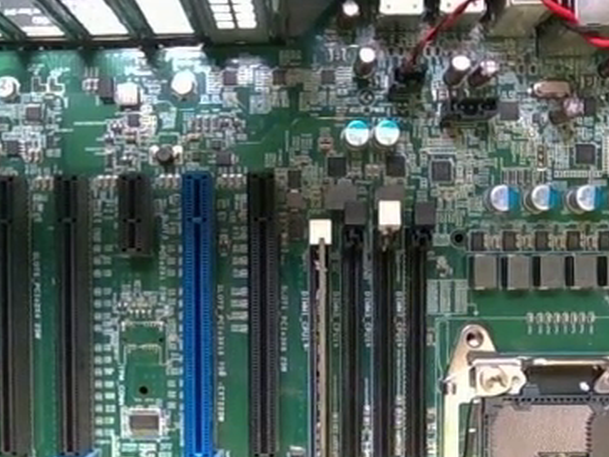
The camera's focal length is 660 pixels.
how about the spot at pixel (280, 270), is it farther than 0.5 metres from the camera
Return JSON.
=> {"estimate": false}
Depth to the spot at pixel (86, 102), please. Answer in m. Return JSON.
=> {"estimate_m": 0.216}
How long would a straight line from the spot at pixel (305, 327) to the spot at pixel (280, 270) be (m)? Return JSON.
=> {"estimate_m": 0.020}
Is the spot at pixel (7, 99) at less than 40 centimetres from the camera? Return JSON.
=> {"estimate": true}
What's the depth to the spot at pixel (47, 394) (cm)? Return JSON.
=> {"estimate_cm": 21.0}
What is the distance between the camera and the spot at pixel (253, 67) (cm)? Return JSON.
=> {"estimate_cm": 21.7}
